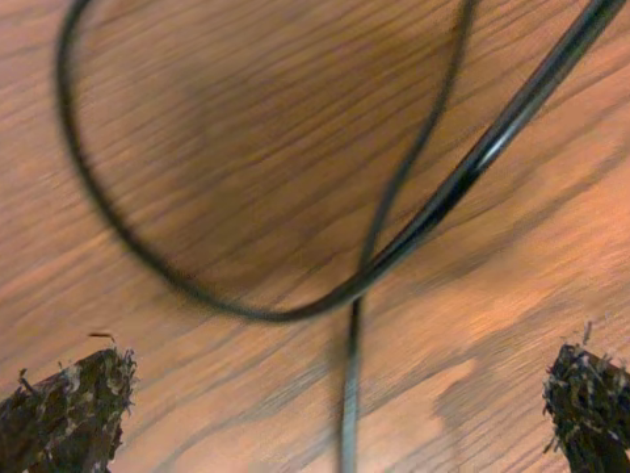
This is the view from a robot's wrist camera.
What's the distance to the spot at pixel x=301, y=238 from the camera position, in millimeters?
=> 157 mm
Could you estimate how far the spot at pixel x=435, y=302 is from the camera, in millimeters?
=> 155 mm
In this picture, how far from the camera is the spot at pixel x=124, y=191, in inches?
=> 6.2 in
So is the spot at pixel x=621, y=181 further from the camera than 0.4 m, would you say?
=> nope
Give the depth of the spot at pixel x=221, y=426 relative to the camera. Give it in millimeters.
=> 148 mm
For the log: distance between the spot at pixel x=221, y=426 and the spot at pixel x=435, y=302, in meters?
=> 0.087 m
